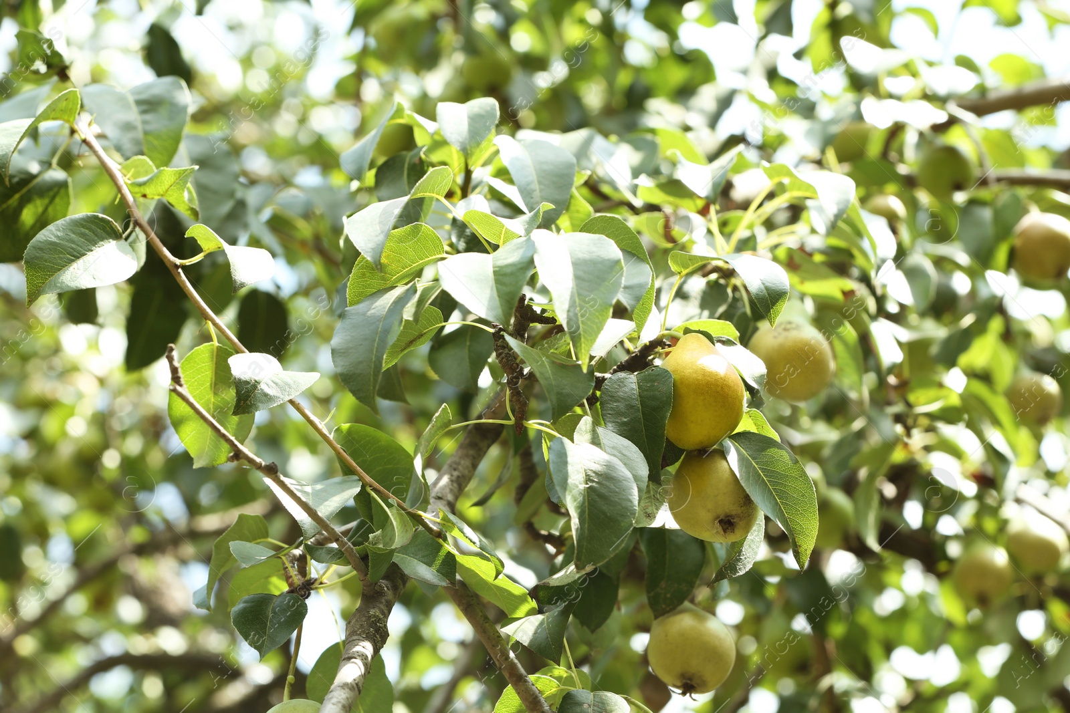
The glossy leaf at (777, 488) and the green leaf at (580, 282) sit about 17.5 centimetres from each other.
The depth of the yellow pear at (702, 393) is 64.3 centimetres.
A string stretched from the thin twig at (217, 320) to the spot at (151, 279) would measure 34.7 centimetres.
